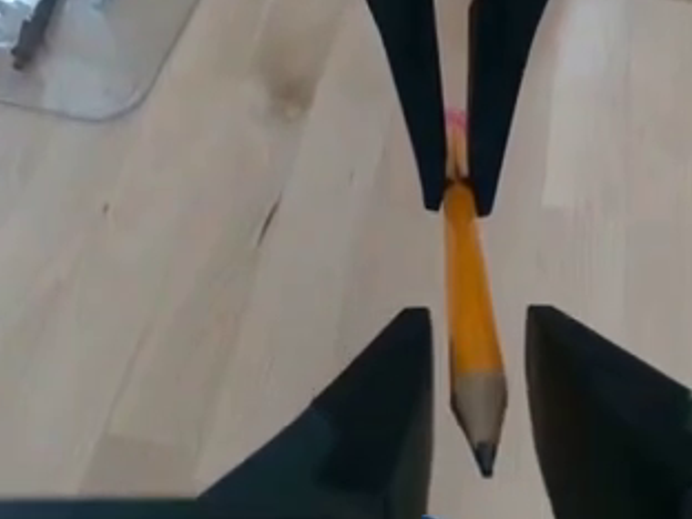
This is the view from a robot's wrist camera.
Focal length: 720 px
Of the point at (469, 202) and the point at (1, 336), the one nearer the lens is the point at (469, 202).
In the real scene, the point at (29, 262) and the point at (1, 336) are separated by four centimetres, point to point.
Seen from the camera, the point at (617, 384) lies at a depth of eight centimetres.
Of the point at (420, 398) and the point at (285, 218), the one sitting further away is the point at (285, 218).
The camera is separated from the point at (644, 176) by forty centimetres.
The distance from the camera to the point at (29, 262) is thirty-nine centimetres.
